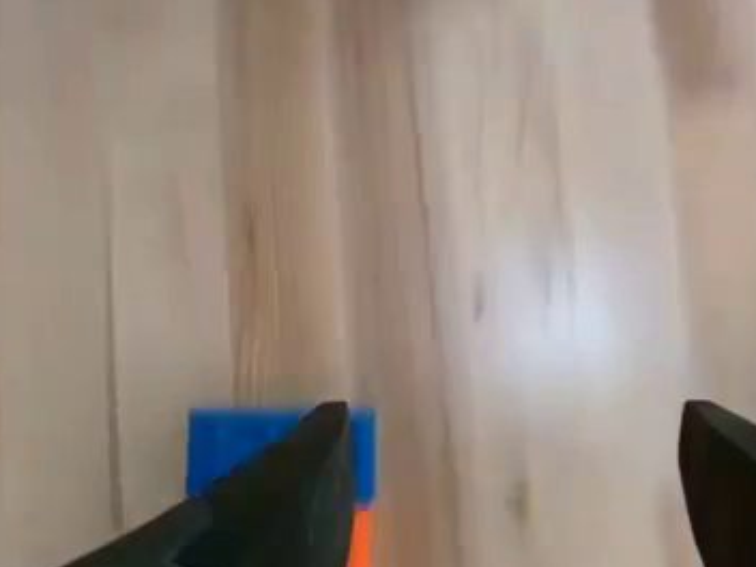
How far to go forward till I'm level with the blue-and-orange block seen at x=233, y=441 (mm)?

109 millimetres

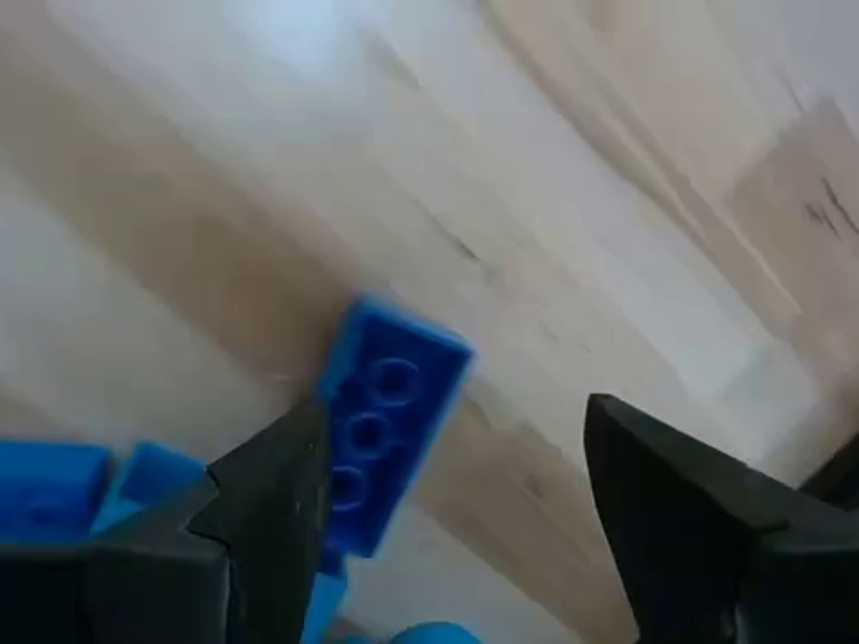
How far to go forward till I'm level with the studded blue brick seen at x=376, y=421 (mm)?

37 millimetres

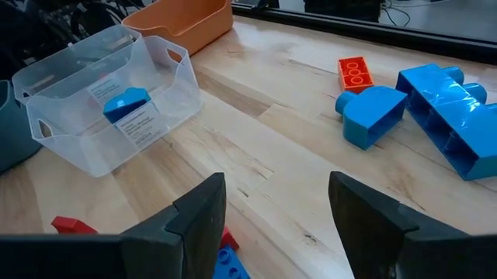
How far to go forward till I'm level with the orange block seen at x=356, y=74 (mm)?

227 millimetres

